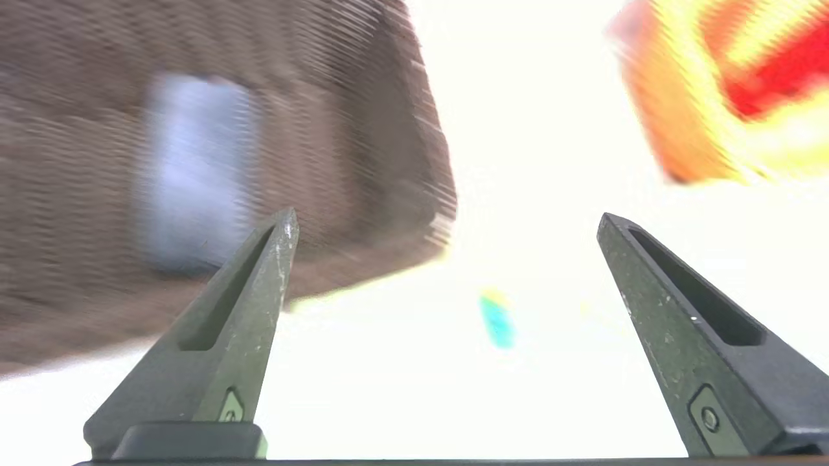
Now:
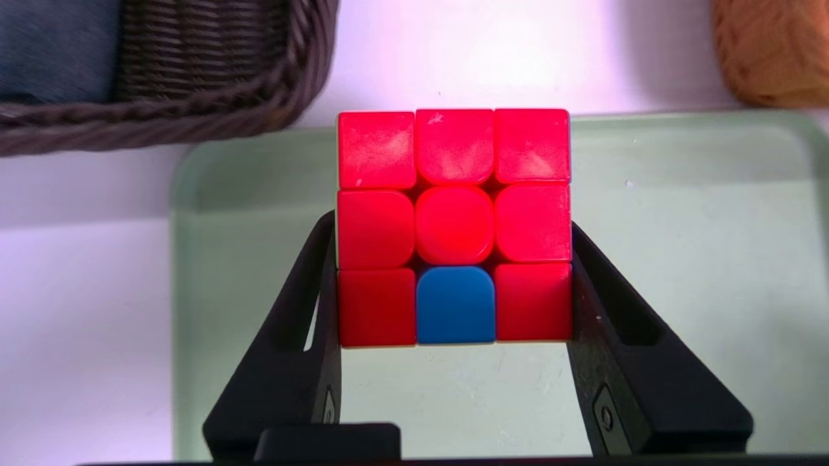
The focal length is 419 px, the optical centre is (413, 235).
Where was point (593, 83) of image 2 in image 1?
[566, 169]
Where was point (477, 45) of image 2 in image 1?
[481, 154]
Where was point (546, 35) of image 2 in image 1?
[526, 140]
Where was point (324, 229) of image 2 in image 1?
on the gripper
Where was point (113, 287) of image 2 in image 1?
hidden
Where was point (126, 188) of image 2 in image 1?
hidden
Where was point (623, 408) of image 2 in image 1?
on the gripper
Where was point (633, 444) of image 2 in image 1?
on the gripper
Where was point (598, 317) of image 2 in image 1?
on the gripper
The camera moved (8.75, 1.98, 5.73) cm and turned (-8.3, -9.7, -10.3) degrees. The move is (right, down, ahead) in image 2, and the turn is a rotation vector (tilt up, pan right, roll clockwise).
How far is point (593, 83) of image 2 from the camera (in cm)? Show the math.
Match in image 1: (566, 169)
Lens distortion: small
With the camera's turn undone = (566, 169) rotated by (8.3, 9.7, 10.3) degrees = (675, 136)
Disparity in x = 675 − 593 = 82 px
Pixels from centre = 675 − 413 = 262 px
Depth = (focal length × move right − pixels from centre × move ahead) ÷ disparity = (419 × 8.75 − 262 × 5.73) ÷ 82 = (3666.25 − 1501.26) ÷ 82 = 2164.99 ÷ 82 = 26.4 cm
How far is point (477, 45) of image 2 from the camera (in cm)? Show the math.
Match in image 1: (481, 154)
Lens distortion: small
With the camera's turn undone = (481, 154) rotated by (8.3, 9.7, 10.3) degrees = (581, 105)
Disparity in x = 581 − 477 = 104 px
Pixels from centre = 581 − 413 = 168 px
Depth = (focal length × move right − pixels from centre × move ahead) ÷ disparity = (419 × 8.75 − 168 × 5.73) ÷ 104 = (3666.25 − 962.64) ÷ 104 = 2703.61 ÷ 104 = 26.0 cm
